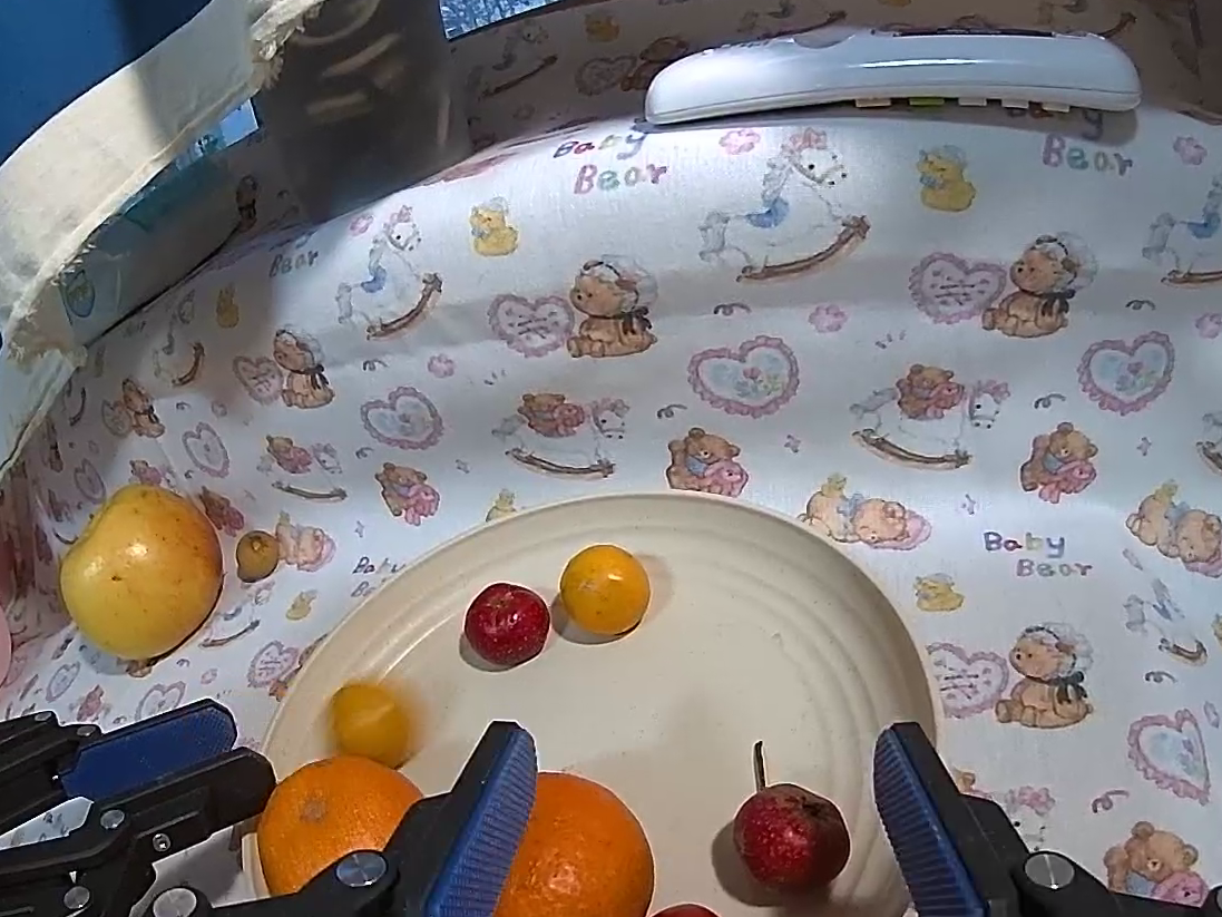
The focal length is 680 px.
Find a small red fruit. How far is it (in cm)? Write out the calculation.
Pixel: (507, 624)
Endpoints: (506, 584), (506, 667)
Size in pixels = 667 - 584 = 83 px
True size ≈ 2.7 cm
Distance from the camera = focal length · true size / size in pixels = 680 · 2.7 / 83 = 22.1 cm
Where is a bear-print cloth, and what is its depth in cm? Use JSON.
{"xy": [1152, 472], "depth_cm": 21.3}
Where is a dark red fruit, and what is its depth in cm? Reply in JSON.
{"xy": [790, 835], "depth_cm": 13.5}
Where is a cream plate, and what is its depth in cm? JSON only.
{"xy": [818, 630], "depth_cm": 19.8}
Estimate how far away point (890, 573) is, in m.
0.224
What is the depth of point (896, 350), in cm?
20.1
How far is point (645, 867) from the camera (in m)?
0.132
